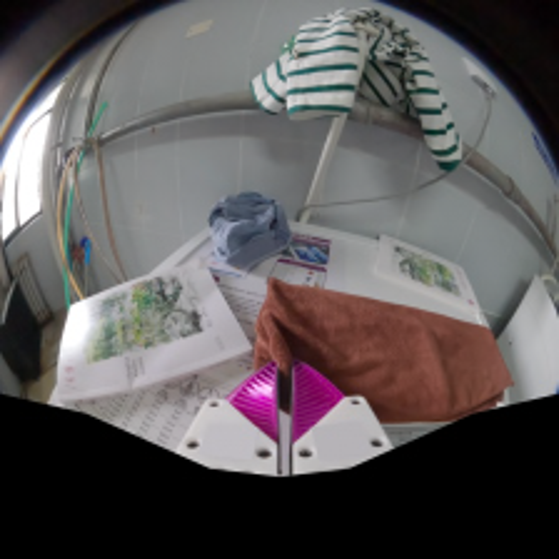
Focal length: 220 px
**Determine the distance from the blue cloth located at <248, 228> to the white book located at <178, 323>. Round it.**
19 cm

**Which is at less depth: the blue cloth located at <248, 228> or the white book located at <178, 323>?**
the white book

